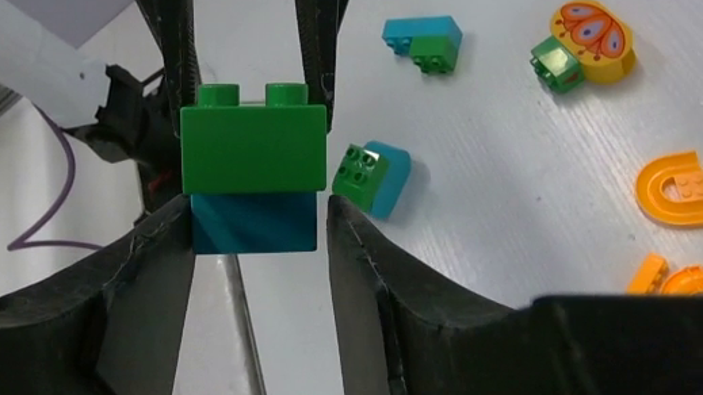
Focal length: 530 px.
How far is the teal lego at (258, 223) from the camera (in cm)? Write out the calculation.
Physical size ≈ 3.1 cm
Edges: (193, 225), (316, 222)
Apparent size = sqrt((316 - 193)^2 + (225 - 222)^2) = 123 px
Distance from the camera = focal length * physical size / apparent size = 530 * 3.1 / 123 = 13.4 cm
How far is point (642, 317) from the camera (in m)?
0.033
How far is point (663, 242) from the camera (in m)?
0.343
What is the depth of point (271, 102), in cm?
12.4
